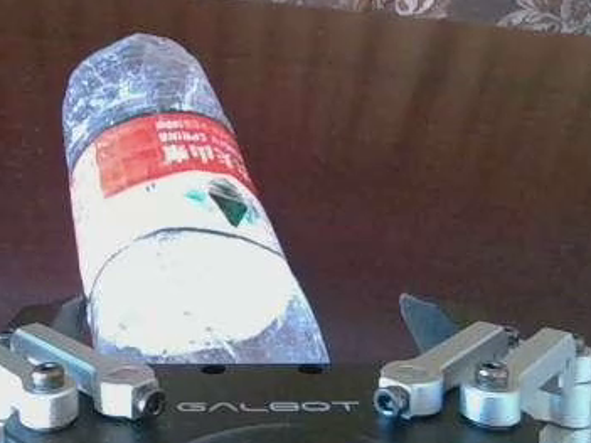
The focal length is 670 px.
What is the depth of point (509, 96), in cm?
35.4
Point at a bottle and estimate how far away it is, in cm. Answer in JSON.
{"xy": [189, 283], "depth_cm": 18.0}
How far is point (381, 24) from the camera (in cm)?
41.4
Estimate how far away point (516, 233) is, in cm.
27.4
